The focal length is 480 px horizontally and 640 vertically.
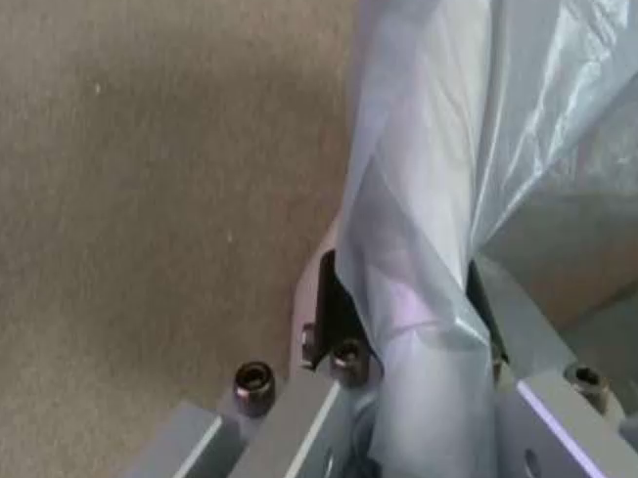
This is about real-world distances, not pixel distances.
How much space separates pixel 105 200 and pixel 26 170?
0.044 meters

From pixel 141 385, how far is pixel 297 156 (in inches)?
6.02

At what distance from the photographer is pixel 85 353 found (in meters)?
0.278

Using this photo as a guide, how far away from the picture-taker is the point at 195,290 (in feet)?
0.996

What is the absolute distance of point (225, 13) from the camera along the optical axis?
1.135 ft

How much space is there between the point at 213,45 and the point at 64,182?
0.392 ft

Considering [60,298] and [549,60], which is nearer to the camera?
[549,60]

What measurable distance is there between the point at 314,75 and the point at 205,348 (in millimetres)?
170

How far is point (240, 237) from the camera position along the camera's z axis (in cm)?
32.1

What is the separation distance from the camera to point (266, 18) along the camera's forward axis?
1.167 feet

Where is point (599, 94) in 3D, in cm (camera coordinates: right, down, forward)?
(7.5, -2.9, 12.3)

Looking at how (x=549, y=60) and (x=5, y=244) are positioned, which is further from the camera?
(x=5, y=244)

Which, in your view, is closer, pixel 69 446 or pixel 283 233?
pixel 69 446

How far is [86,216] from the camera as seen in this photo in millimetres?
292

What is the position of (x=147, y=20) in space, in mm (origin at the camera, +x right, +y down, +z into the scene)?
(-116, -111, 327)

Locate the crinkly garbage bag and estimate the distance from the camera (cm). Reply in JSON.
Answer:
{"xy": [578, 71], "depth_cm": 12.1}

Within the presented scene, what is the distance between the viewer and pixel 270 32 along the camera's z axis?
355mm

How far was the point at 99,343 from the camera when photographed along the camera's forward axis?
11.08 inches
